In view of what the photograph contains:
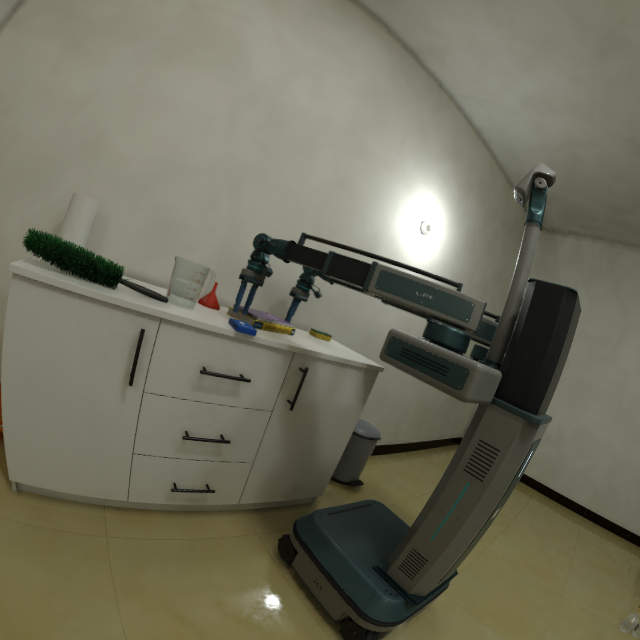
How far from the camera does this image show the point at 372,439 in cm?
165.2

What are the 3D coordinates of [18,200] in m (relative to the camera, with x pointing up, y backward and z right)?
(0.445, -0.687, -1.123)

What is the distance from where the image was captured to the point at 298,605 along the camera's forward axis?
725 mm

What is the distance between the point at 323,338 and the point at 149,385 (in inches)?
33.38

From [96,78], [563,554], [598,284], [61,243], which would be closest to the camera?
[61,243]

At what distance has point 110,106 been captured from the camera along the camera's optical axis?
0.782 metres

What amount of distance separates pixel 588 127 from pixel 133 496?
314.7 cm

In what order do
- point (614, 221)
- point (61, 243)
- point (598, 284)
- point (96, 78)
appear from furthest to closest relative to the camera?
point (598, 284) > point (614, 221) > point (96, 78) > point (61, 243)

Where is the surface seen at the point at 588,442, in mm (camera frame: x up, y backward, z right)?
(-1187, -2007, 2603)

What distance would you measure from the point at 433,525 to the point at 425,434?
83.37 inches

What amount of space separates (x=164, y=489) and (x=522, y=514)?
2516mm

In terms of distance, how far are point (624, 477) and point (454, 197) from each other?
3039mm

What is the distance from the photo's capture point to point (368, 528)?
951 millimetres

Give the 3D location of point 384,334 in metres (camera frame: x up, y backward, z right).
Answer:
(-0.091, -1.901, 0.405)

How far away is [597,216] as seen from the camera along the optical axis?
200.1 centimetres

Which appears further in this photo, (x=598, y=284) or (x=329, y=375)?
(x=598, y=284)

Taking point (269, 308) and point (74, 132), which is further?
point (269, 308)

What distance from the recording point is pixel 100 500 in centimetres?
78.3

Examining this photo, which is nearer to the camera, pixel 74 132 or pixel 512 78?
pixel 74 132

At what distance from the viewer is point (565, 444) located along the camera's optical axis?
2194 mm

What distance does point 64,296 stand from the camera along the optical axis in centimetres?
60.2

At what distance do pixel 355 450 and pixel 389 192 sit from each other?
4.883ft

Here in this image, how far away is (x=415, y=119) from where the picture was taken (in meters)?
1.589
